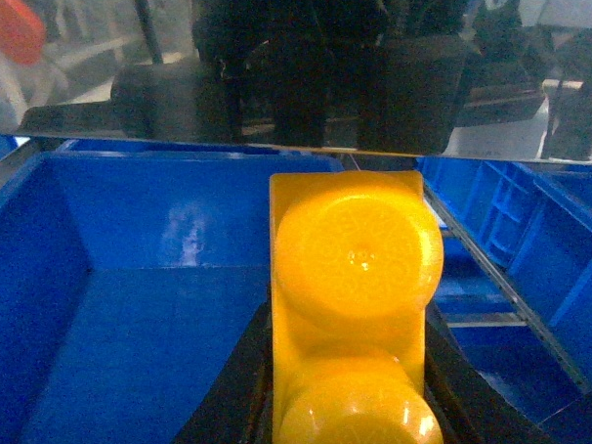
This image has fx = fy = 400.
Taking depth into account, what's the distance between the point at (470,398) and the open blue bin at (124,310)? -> About 49 centimetres.
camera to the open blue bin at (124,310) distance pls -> Looks like 49 centimetres.
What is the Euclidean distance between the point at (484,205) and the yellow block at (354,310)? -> It comes to 69 centimetres.
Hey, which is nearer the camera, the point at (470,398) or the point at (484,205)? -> The point at (470,398) is nearer.
